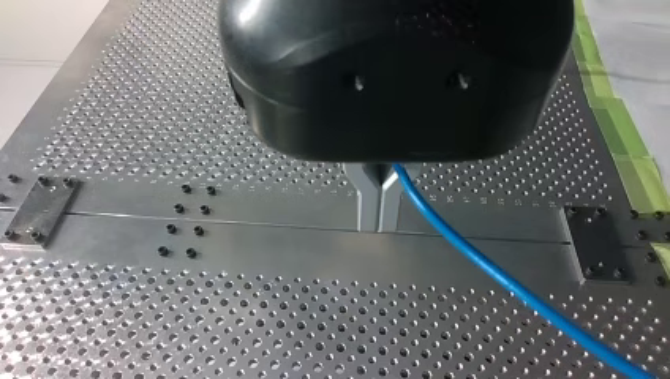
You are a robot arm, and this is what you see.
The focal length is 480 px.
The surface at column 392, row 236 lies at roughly 53.9 centimeters from the camera.
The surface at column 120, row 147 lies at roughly 62.2 centimeters from the camera.
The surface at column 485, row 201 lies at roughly 57.3 centimeters from the camera.
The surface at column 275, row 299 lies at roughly 48.7 centimeters from the camera.
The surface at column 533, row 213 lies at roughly 56.2 centimeters from the camera.
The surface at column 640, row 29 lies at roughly 84.0 centimeters from the camera.
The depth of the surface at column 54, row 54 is 76.6 centimeters.
